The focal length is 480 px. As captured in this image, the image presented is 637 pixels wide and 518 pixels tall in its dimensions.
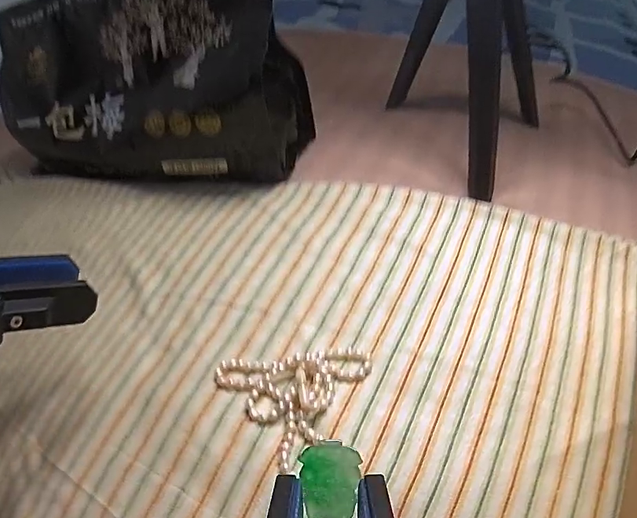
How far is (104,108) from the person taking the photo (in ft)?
0.97

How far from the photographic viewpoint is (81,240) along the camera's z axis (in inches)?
11.29

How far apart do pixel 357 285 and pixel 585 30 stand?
595 millimetres

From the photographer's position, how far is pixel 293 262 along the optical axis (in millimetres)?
250

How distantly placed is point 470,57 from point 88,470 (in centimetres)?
29.2

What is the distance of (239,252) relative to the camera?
260mm

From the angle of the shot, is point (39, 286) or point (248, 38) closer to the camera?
point (39, 286)

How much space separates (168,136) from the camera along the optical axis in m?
0.29

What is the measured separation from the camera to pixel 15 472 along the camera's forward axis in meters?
0.18

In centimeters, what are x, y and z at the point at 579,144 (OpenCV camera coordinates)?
(19.2, -9.5, 32.1)

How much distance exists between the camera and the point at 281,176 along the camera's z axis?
29.8 cm

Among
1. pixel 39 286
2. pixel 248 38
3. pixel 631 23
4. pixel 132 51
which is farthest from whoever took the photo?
pixel 631 23

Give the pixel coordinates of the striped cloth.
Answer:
[497,330]

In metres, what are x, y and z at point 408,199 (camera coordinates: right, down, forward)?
(0.051, -0.035, 0.274)

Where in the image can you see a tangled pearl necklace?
(297, 385)

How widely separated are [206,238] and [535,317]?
0.18 m

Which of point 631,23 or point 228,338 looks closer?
point 228,338

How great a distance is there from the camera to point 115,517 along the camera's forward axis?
164mm

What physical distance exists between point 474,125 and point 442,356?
14.7 centimetres
